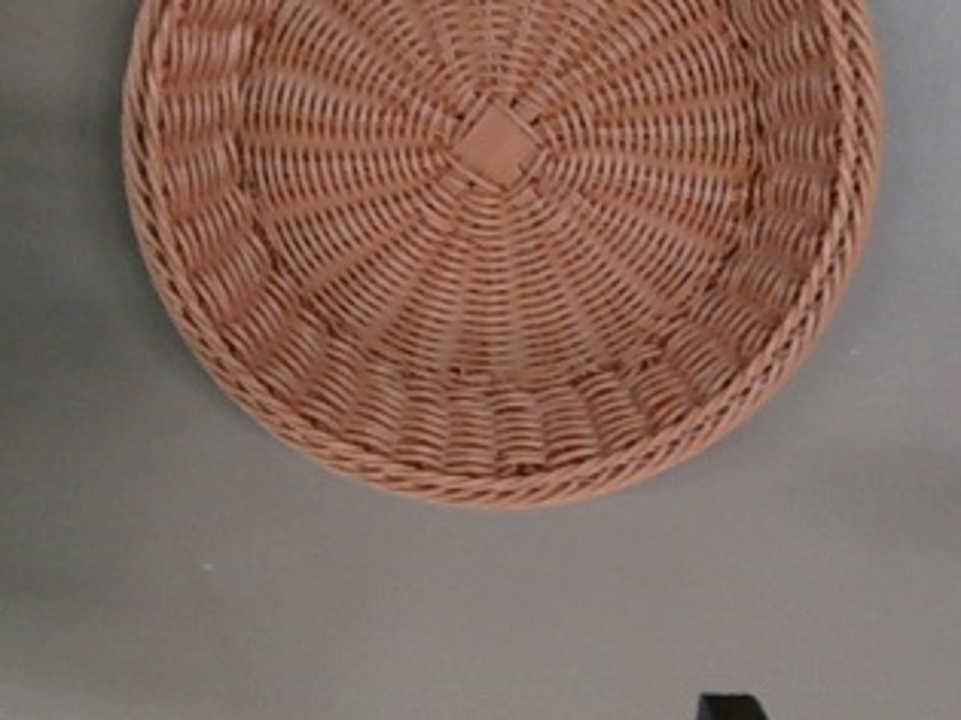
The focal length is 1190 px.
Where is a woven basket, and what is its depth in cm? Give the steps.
Pixel: (501, 86)
Endpoints: (126, 126), (877, 126)
Size in the image = 877 - 126 = 751 px
Physical size ≈ 29.1 cm
Distance from the camera = focal length * physical size / size in the image = 1190 * 29.1 / 751 = 46.1 cm
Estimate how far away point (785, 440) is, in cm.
54.6
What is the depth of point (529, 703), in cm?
59.1
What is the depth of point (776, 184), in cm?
48.9
